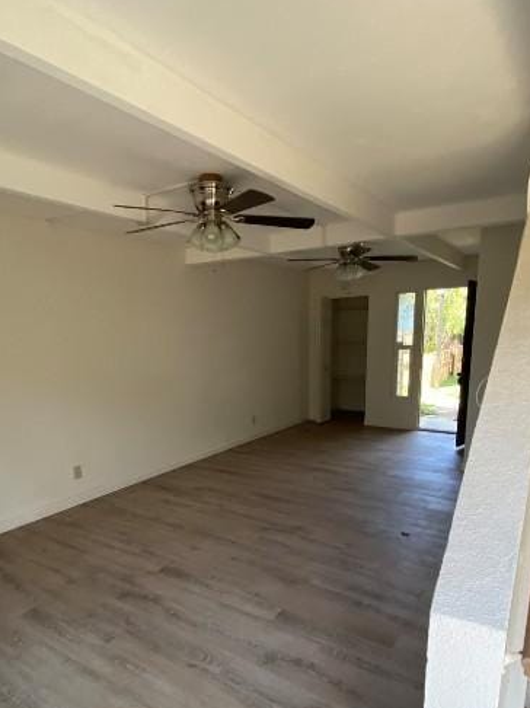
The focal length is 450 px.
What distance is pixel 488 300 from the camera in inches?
161

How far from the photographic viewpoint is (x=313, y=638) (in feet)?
7.23

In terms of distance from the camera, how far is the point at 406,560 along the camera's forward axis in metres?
3.07

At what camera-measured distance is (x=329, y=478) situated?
492 cm

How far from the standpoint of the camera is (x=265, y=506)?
413 centimetres

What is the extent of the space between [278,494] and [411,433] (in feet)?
11.2

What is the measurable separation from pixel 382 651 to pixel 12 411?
333cm

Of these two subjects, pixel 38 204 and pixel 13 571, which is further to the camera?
pixel 38 204

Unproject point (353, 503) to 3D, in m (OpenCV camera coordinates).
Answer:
(0.84, 1.46, 4.20)

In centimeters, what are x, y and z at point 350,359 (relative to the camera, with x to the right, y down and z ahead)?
(167, 19, 913)

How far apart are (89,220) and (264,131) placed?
6.84ft

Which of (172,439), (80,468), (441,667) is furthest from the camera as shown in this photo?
(172,439)

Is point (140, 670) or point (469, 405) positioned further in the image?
point (469, 405)

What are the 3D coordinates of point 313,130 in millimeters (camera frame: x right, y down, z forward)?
(255, -1151, 2663)

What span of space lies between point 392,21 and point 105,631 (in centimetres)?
300

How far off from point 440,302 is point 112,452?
6.60m

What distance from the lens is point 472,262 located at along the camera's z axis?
22.1 ft

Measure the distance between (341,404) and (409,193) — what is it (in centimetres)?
577

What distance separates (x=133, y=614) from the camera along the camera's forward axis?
2.42 m

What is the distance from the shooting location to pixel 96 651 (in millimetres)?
2107

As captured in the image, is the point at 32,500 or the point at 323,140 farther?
the point at 32,500

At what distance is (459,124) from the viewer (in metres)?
2.61

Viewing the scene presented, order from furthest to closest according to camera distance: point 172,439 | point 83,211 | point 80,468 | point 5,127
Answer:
point 172,439, point 80,468, point 83,211, point 5,127
